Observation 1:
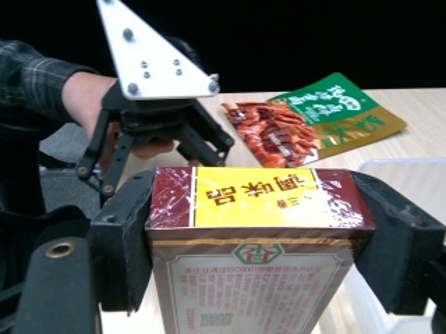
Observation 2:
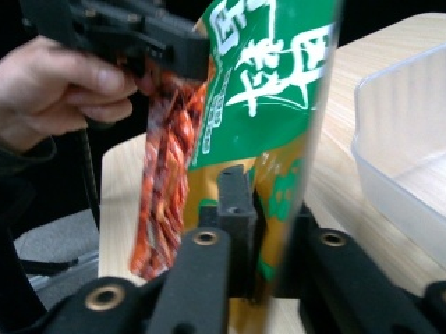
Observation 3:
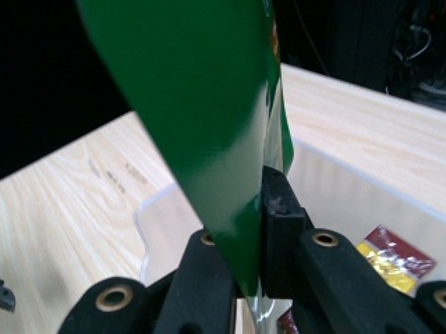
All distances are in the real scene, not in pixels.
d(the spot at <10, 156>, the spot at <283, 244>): 34.2 in
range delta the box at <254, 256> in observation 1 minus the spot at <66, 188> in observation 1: -43.9 in
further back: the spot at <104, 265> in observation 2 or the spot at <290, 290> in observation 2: the spot at <104, 265> in observation 2
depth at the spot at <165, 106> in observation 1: 9.1 in
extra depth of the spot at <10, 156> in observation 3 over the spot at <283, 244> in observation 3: 26.5 in
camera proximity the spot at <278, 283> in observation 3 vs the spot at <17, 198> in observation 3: the spot at <278, 283> in observation 3
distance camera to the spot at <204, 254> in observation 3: 2.7 in
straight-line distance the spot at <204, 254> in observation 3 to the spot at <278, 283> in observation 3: 0.8 in
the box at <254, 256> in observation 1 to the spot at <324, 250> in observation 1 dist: 0.8 in
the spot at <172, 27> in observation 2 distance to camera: 6.1 in
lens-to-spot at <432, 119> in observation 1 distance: 18.1 in
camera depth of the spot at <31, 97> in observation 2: 7.9 in
